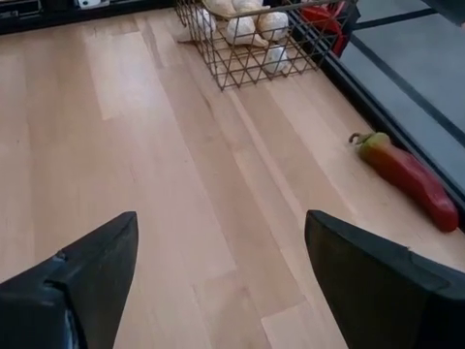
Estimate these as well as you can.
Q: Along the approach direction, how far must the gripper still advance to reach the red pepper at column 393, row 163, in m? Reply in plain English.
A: For the fingertips to be even with the red pepper at column 393, row 163, the arm must advance 0.234 m.
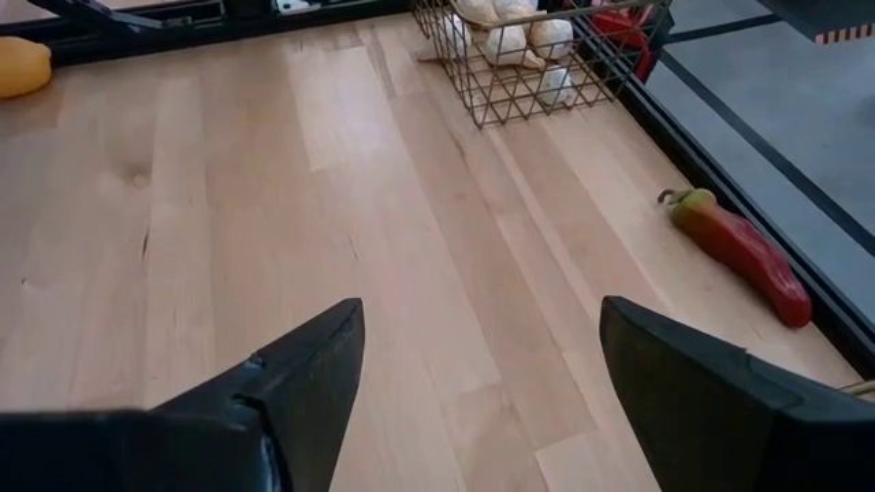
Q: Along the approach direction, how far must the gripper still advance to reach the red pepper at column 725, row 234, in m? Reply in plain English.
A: For the fingertips to be even with the red pepper at column 725, row 234, the arm must advance 0.233 m.
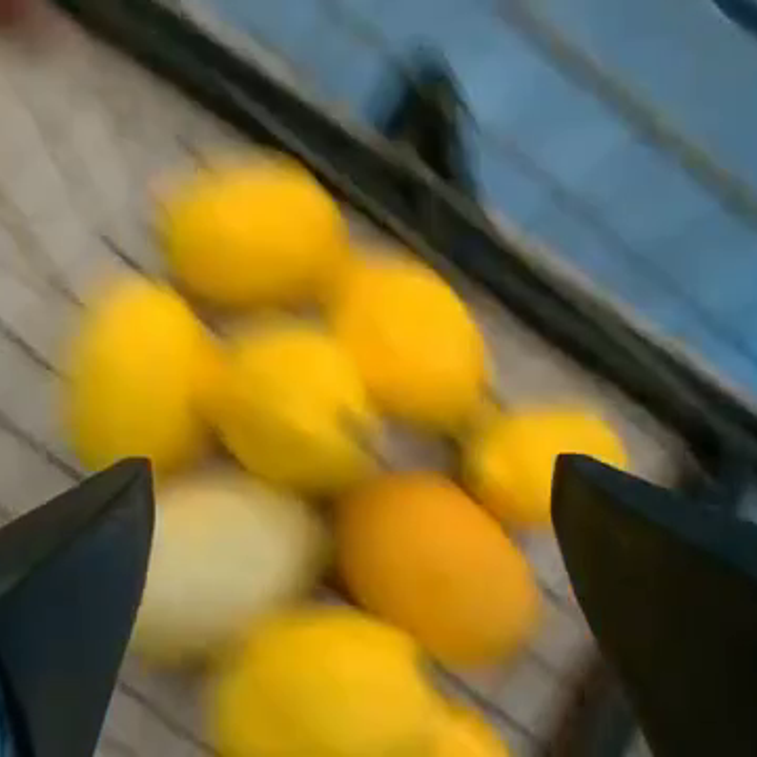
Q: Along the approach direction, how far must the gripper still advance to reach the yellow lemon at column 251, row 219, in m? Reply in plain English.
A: For the fingertips to be even with the yellow lemon at column 251, row 219, the arm must advance 0.135 m.
